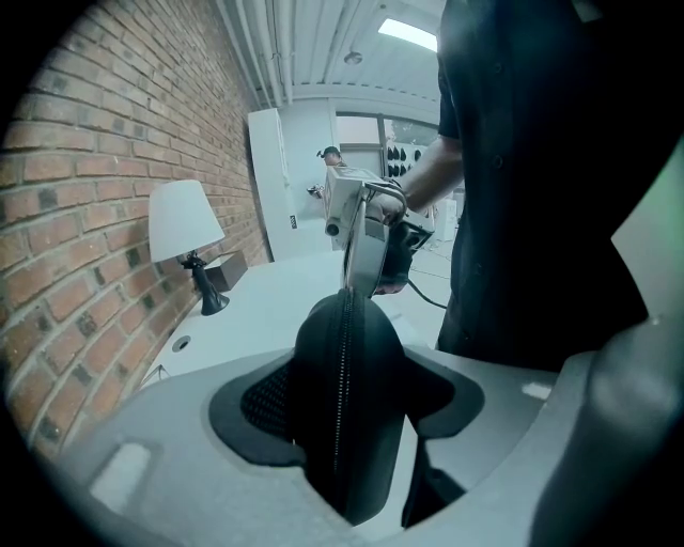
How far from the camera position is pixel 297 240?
1.551 m

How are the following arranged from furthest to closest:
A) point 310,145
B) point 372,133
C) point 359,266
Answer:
1. point 372,133
2. point 310,145
3. point 359,266

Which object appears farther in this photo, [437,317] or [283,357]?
[437,317]

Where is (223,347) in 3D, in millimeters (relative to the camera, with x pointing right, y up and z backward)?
(-260, -173, -275)

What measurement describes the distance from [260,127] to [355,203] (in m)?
1.646

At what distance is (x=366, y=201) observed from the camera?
0.175 m

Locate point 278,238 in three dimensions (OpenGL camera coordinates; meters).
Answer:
(-0.652, 0.274, -1.487)

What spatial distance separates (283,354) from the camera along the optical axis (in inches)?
3.95

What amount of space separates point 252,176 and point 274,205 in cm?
37.3

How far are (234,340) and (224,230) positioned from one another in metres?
0.714

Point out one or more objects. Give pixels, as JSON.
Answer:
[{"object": "black oval fabric-covered glasses case", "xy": [353, 375]}]

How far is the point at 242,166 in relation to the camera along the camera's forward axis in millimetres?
1060

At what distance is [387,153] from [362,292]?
11.563 ft

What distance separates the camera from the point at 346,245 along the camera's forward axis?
8.40 inches

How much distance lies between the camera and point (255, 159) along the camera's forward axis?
1161 millimetres

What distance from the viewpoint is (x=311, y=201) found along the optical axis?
2.411 metres

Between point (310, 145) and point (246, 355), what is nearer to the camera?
point (246, 355)

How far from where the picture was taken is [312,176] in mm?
2285
